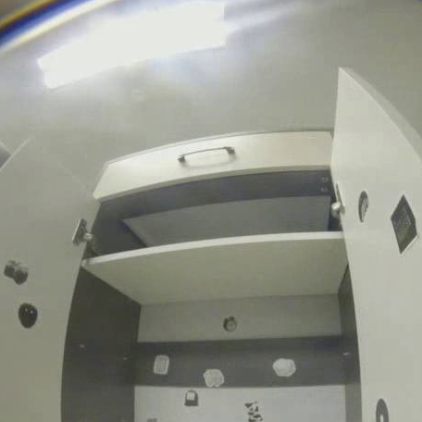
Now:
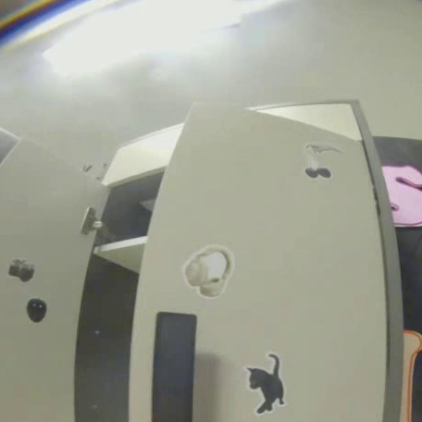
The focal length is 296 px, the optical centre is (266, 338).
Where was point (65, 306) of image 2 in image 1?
[54, 315]
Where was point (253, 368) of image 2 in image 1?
moved
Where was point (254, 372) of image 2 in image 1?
moved
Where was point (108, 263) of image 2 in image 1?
[94, 278]
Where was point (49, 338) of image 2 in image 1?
[38, 346]
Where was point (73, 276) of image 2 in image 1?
[64, 285]
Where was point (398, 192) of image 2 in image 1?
hidden
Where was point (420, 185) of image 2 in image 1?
hidden
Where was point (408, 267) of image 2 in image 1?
hidden
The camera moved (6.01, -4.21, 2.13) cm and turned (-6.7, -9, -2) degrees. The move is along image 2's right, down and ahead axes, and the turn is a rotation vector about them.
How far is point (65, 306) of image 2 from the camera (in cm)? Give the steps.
Match in image 1: (54, 315)
Lens distortion: too large to triangulate
Depth by eye: about 42.0 cm
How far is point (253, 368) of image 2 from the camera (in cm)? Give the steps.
Match in image 1: it moved, so can't triangulate
Depth by eye: about 26.7 cm
